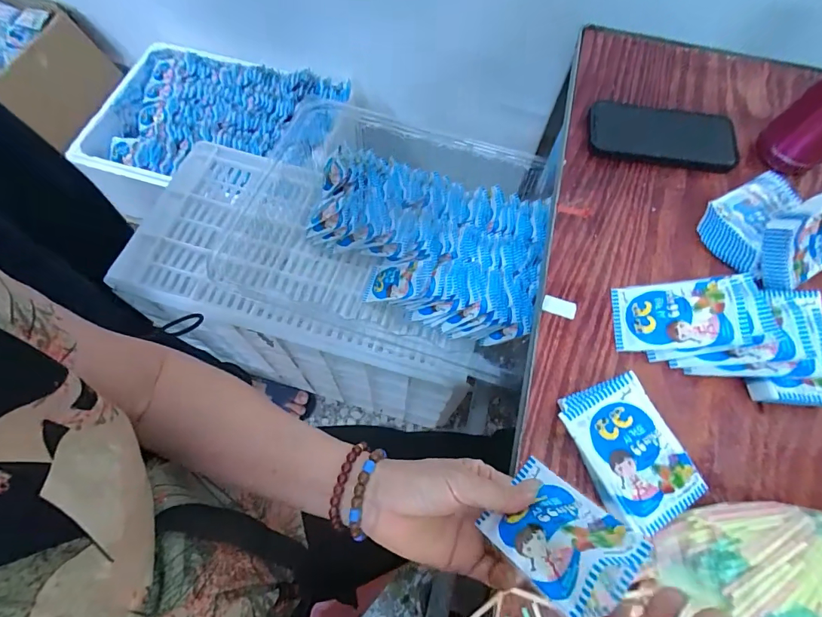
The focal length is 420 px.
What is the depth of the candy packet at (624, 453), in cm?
34.3
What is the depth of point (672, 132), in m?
0.48
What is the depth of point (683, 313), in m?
0.39
